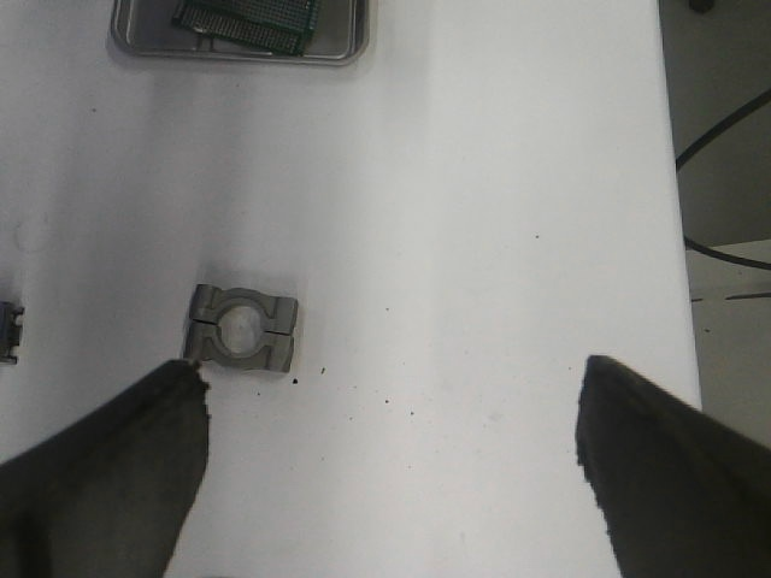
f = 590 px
Width of the grey clamp block at 271,352 please. Answer in a sentence. It measures about 5.0 centimeters.
